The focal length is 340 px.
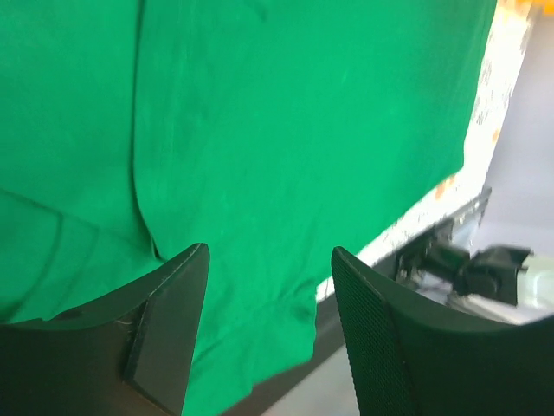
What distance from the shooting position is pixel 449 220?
2.033ft

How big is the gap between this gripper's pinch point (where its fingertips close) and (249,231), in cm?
12.4

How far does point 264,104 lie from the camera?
23.8 cm

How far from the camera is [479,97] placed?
0.519 meters

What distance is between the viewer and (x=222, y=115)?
0.217m

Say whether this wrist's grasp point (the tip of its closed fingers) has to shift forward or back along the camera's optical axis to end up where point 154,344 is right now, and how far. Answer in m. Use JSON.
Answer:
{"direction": "back", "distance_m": 0.065}

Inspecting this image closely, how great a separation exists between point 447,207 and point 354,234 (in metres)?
0.295

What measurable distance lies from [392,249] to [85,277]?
407 millimetres

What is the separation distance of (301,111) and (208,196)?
101 mm

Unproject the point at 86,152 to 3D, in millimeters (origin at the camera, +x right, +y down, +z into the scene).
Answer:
(-92, -29, 169)

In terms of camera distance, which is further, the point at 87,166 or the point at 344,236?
the point at 344,236

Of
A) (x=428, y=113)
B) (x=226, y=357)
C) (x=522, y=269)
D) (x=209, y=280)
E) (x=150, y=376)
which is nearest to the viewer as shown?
(x=150, y=376)

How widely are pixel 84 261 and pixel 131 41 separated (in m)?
0.119

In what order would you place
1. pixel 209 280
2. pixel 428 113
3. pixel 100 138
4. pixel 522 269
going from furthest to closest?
pixel 522 269 → pixel 428 113 → pixel 209 280 → pixel 100 138

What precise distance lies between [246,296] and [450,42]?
0.365 metres

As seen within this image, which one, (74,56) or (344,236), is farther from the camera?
(344,236)

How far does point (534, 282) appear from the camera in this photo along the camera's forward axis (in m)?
0.445

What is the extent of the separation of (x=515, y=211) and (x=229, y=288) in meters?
0.711

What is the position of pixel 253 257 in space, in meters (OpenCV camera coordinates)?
(-0.014, 0.039, 0.285)

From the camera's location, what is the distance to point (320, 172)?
0.308 m

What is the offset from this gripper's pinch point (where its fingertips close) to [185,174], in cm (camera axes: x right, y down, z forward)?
(-5.2, -4.1, 6.4)

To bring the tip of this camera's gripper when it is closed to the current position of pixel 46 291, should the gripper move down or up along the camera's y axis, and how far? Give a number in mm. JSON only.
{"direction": "down", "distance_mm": 25}

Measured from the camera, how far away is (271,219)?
285 mm

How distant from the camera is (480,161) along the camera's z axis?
629mm

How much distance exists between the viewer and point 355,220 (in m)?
0.378

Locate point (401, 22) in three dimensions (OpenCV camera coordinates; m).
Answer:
(0.122, -0.175, 0.313)

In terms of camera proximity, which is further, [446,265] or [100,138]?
[446,265]
